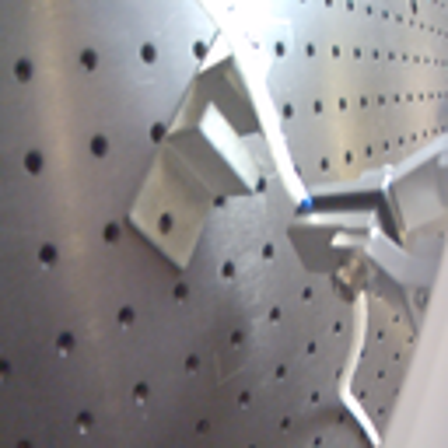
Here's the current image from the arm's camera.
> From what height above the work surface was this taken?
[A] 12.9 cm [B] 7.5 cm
[A]
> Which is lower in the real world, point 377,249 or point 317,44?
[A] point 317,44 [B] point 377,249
[A]
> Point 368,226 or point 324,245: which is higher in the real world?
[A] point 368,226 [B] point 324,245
[A]
